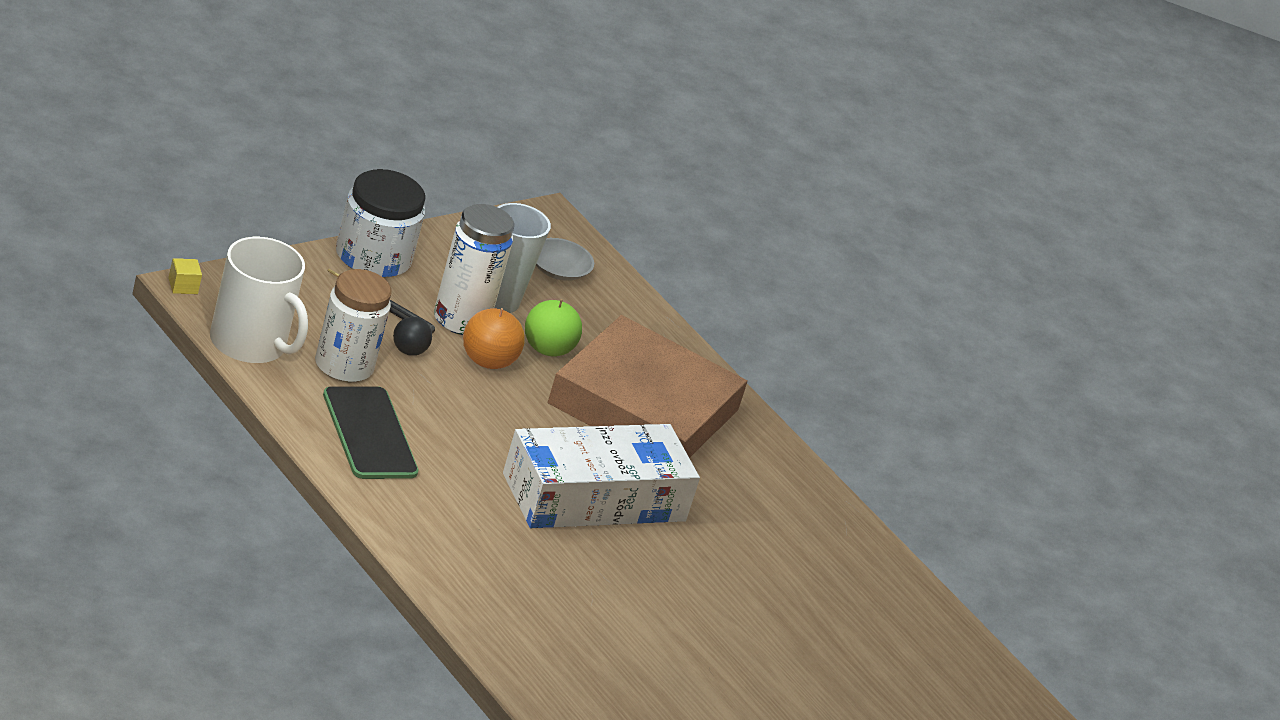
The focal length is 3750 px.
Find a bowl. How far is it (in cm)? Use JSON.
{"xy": [564, 260], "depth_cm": 432.9}
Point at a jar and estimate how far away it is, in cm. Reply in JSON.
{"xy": [381, 223], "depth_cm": 416.7}
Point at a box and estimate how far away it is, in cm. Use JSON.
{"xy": [647, 385], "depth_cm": 410.3}
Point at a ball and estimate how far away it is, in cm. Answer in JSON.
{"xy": [412, 336], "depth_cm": 408.5}
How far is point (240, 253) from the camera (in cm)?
403.2
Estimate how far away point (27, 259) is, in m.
5.264
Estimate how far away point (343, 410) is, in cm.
399.1
